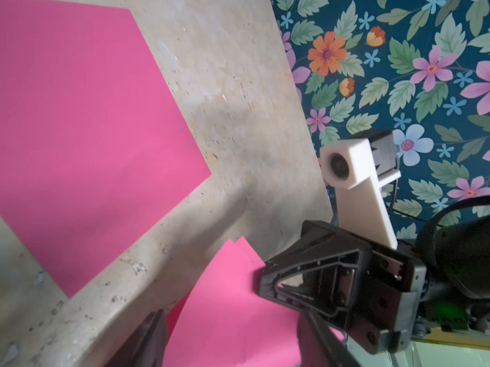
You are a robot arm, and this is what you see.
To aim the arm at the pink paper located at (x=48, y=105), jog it 10.6 cm to the left and 7.1 cm up.
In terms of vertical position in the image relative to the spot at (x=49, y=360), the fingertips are further up.
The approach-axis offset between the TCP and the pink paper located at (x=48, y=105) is 7.4 cm.
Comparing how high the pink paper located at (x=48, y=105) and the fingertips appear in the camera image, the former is higher.
